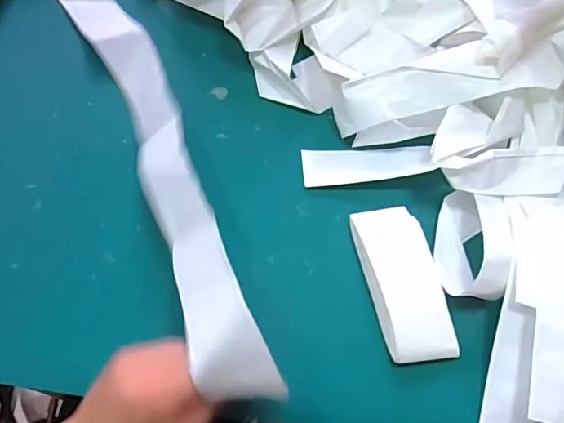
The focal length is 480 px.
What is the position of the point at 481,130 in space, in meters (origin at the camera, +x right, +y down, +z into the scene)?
(0.162, -0.066, 0.409)

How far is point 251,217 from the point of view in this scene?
1.299 ft

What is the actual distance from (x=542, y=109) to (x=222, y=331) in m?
0.360

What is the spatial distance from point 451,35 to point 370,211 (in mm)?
180

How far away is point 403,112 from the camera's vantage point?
16.17 inches

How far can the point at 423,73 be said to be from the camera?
0.411 metres

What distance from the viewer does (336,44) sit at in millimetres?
452

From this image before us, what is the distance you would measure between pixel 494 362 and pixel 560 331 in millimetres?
50

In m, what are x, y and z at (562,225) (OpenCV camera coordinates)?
(0.224, 0.011, 0.406)

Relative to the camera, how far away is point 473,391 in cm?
35.2

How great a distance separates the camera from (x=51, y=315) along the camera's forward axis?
0.341 meters

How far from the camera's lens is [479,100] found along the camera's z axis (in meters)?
0.426

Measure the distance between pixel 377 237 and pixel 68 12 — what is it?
0.369 m

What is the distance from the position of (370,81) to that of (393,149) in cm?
6.1

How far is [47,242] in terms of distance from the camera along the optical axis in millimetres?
368

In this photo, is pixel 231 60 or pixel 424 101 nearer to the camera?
pixel 424 101

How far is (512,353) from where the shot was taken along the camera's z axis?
0.356 meters

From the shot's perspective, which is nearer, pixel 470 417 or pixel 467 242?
pixel 470 417

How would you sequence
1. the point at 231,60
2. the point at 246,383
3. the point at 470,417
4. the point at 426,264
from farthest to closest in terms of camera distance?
1. the point at 231,60
2. the point at 426,264
3. the point at 470,417
4. the point at 246,383

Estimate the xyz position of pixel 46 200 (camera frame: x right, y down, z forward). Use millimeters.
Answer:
(-194, -9, 385)

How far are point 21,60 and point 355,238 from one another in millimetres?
344

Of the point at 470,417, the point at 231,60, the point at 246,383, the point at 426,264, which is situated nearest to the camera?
the point at 246,383

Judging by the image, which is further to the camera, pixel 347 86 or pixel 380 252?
pixel 347 86
